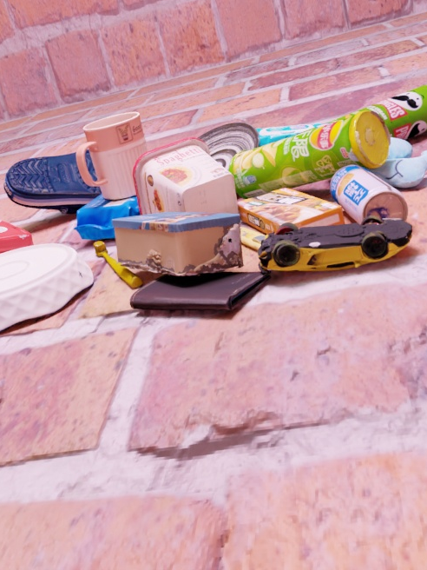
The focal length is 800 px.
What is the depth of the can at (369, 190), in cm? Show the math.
Opposite edges: (337, 171), (405, 219)
Physical size ≈ 9.5 cm
Size in pixels = √((405 − 337)² + (219 − 171)²) = 83 px
Depth = focal length × physical size ÷ size in pixels = 800 × 9.5 ÷ 83 = 91.6 cm
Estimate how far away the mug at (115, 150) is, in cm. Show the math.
Opposite edges: (113, 115), (113, 201)
Physical size ≈ 12.2 cm
Size in pixels = 201 − 115 = 86 px
Depth = focal length × physical size ÷ size in pixels = 800 × 12.2 ÷ 86 = 113.5 cm
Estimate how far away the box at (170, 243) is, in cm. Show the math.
Opposite edges: (115, 246), (240, 238)
Physical size ≈ 14.2 cm
Size in pixels = √((240 − 115)² + (246 − 238)²) = 125 px
Depth = focal length × physical size ÷ size in pixels = 800 × 14.2 ÷ 125 = 90.9 cm
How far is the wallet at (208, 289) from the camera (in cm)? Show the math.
Opposite edges: (130, 304), (269, 274)
Physical size ≈ 14.9 cm
Size in pixels = √((269 − 130)² + (304 − 274)²) = 142 px
Depth = focal length × physical size ÷ size in pixels = 800 × 14.9 ÷ 142 = 83.9 cm
